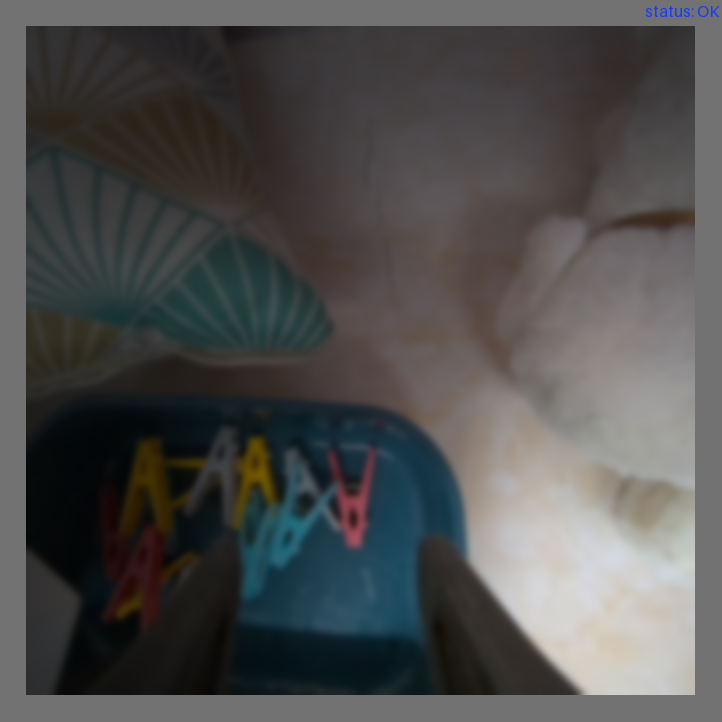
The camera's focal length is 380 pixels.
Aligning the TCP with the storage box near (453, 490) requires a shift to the right.
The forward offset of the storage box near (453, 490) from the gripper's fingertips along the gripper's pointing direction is 72 mm.
